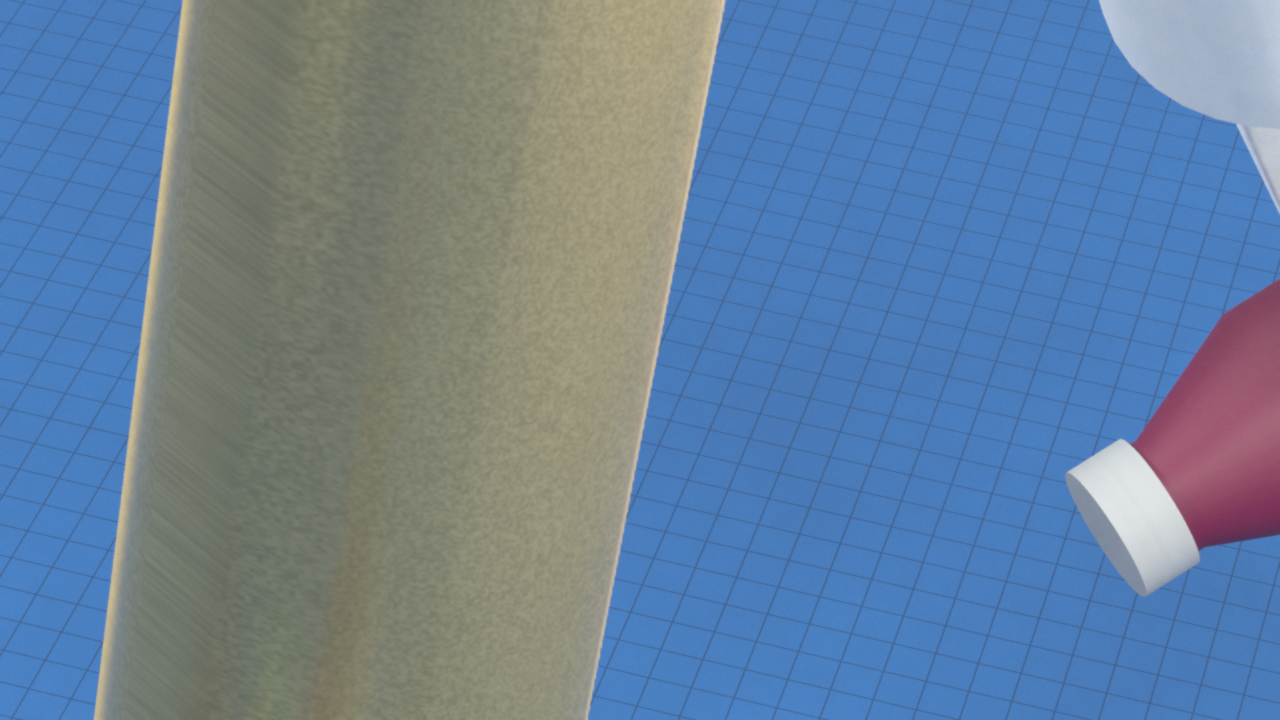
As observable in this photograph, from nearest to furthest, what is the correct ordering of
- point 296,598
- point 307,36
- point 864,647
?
point 307,36 → point 296,598 → point 864,647

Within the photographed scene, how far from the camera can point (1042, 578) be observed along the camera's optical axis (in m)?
1.324

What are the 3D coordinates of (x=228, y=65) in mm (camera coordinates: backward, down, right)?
(-631, -39, -55)

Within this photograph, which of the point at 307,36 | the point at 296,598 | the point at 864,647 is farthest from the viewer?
the point at 864,647

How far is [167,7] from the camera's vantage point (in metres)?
1.515

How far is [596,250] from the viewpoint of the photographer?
0.638 meters

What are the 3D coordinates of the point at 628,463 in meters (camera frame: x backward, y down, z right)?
(-0.673, 0.015, -0.002)

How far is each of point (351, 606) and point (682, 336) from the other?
0.743 meters

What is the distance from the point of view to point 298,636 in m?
0.663

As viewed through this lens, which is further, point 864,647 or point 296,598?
point 864,647

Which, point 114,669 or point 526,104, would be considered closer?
point 526,104

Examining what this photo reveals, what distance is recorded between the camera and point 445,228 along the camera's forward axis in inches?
24.70

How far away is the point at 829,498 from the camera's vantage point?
1345 mm

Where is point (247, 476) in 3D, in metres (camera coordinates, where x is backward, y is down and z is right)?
(-0.654, 0.016, -0.054)

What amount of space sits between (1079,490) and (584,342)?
34.0 cm

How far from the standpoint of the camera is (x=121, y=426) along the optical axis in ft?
4.432

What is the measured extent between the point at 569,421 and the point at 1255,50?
8.94 inches

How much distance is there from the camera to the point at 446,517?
65.2 centimetres

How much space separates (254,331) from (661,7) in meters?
0.073

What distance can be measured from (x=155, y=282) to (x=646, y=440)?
698 millimetres

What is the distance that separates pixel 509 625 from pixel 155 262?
7.1cm

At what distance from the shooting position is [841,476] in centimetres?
135.3

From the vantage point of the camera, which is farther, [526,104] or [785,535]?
[785,535]
